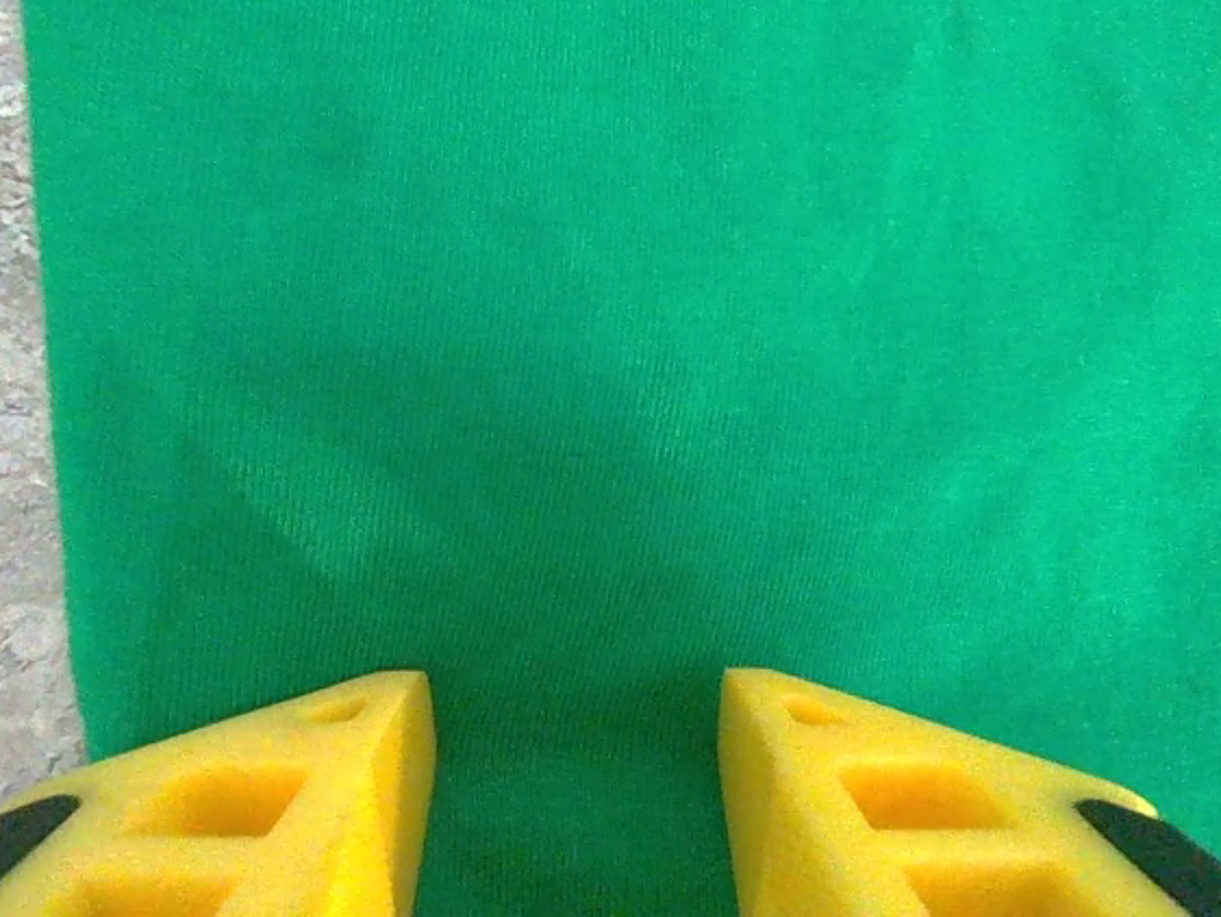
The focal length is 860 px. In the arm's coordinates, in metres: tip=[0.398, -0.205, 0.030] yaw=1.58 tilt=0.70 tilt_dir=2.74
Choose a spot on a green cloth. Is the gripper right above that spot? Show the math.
Green cloth: pixel (600, 287)
Where the gripper would land: (555, 708)
Gap right in the image ≈ 0.003 m
Gap up in the image ≈ 0.048 m
Image right, in the arm's axes = (cos(yaw), sin(yaw)) = (cos(1.58), sin(1.58)) = (-0.009, 1.000)
Image up, in the arm's axes = (-sin(yaw), cos(yaw)) = (-1.000, -0.009)
Move = gap right × image right + gap up × image up = 0.003 × (-0.009, 1.000) + 0.048 × (-1.000, -0.009) = (-0.048, 0.003) m
Goal = tip + move = (0.398, -0.205) + (-0.048, 0.003) = (0.350, -0.202) m
Length of the move = √((-0.048)² + 0.003²) = 0.048 m
Lined up (within 0.02 m)? 0.048 ≥ 0.02, so no
